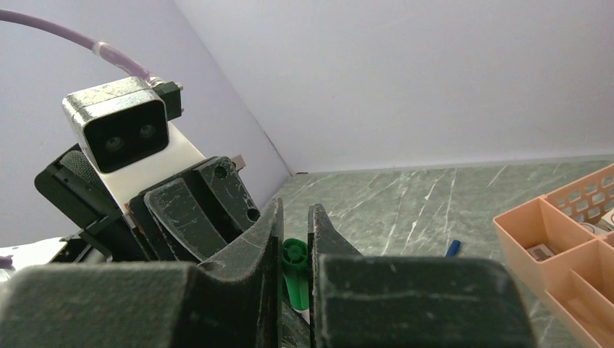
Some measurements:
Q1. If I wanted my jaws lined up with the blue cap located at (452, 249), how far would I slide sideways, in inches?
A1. 9 in right.

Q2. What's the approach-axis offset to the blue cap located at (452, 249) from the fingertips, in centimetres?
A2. 14 cm more.

